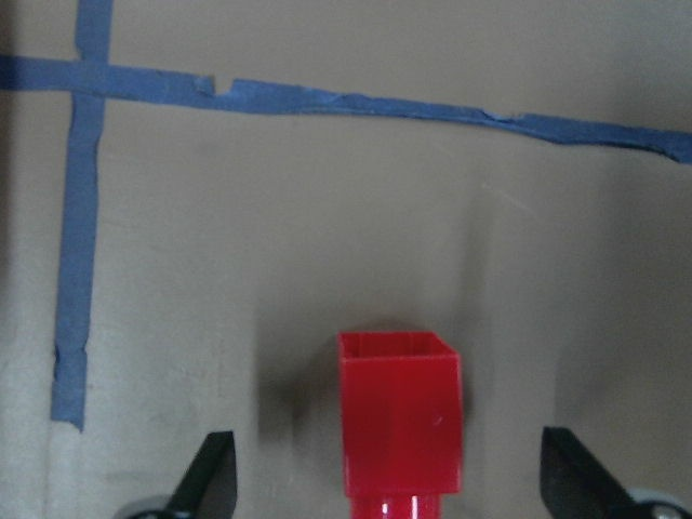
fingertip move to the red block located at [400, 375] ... right: 2 mm, then up: 32 mm, then back: 31 mm
